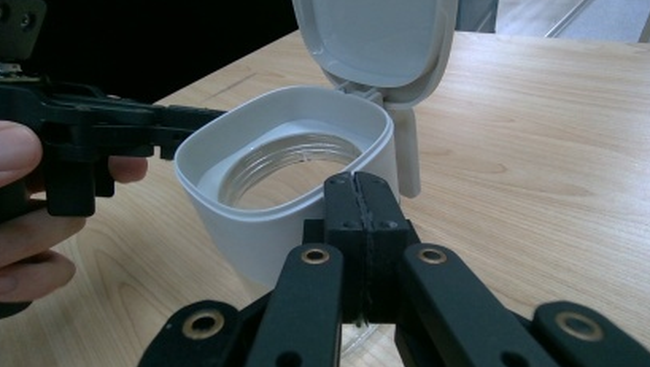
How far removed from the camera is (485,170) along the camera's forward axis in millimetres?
244

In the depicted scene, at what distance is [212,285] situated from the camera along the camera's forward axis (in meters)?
0.212

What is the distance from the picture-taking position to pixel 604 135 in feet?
0.813

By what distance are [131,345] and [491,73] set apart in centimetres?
37.8

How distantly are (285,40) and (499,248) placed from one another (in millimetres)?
482

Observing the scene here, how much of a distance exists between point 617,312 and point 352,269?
0.154 meters

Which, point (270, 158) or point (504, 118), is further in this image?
point (504, 118)

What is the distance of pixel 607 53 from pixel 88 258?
0.495 m

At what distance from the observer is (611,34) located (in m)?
1.749

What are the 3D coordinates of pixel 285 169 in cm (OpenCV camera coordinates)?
(-3.3, -1.2, 28.9)

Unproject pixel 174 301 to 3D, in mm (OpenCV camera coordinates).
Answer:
(-91, 71, 209)

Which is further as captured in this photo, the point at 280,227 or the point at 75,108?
the point at 75,108

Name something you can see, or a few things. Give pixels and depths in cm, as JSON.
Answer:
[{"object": "collar", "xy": [229, 215], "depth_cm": 9.8}]

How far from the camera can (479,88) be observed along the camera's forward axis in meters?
0.333

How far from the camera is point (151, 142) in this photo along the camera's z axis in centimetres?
14.9

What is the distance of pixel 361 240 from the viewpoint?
8.0cm

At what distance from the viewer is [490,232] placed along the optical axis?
204 mm

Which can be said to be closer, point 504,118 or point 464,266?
point 464,266
